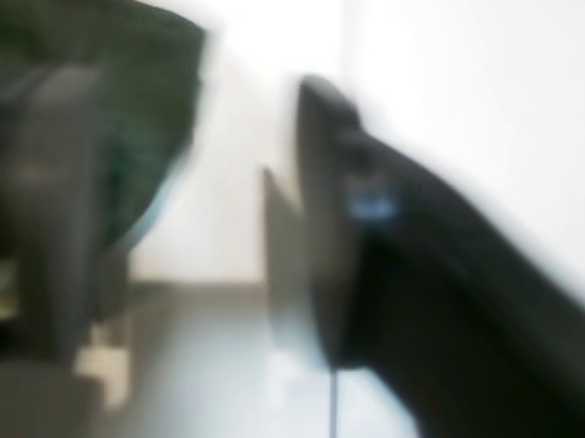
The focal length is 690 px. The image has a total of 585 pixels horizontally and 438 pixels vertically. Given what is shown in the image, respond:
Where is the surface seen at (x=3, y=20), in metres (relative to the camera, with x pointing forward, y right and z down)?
(0.144, -0.065, -0.045)

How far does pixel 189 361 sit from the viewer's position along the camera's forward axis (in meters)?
0.17

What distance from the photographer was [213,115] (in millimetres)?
169

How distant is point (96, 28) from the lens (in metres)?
0.15

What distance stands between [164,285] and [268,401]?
3.9cm

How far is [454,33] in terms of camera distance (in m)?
0.18

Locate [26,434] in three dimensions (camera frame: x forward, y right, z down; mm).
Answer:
(167, -67, 54)

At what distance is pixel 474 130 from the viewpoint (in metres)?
0.18

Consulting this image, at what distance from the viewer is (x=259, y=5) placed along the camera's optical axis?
0.17 m

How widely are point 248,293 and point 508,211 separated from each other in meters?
0.07

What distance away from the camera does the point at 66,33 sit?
0.15 meters

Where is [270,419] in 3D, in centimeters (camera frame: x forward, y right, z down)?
(17.6, -0.7, 5.0)

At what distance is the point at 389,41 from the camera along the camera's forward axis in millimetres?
174

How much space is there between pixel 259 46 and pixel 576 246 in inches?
3.68

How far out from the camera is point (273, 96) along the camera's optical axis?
17.1 cm
